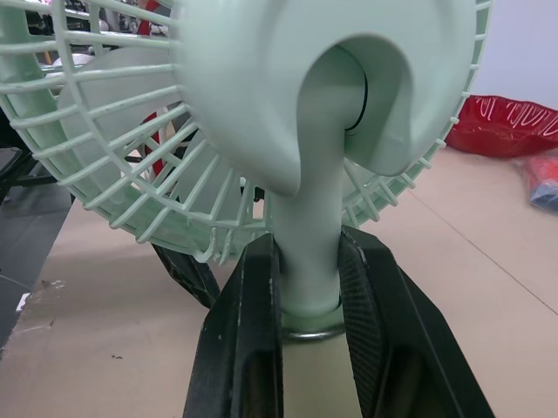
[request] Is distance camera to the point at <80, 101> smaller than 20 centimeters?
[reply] Yes.
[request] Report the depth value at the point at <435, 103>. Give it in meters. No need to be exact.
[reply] About 0.06 meters.
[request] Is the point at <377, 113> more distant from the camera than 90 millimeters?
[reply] No.
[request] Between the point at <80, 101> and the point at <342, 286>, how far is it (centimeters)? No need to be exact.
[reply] About 7 centimeters.
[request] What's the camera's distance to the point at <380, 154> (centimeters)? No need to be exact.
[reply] About 7 centimeters.
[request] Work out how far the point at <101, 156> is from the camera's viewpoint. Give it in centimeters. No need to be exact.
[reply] About 9 centimeters.
